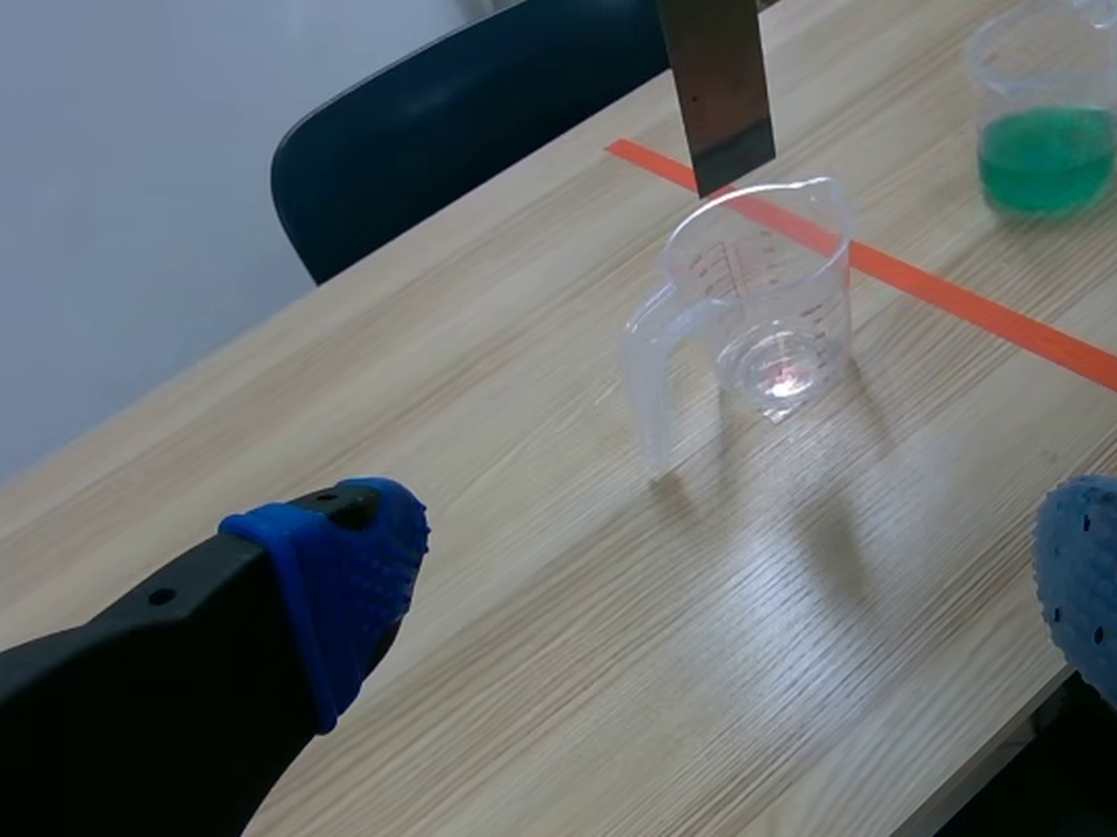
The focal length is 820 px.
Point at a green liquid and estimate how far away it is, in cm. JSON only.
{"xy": [1047, 156], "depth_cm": 44.8}
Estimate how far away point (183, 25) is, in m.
1.015
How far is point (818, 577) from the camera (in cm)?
36.2
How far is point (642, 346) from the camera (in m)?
0.386
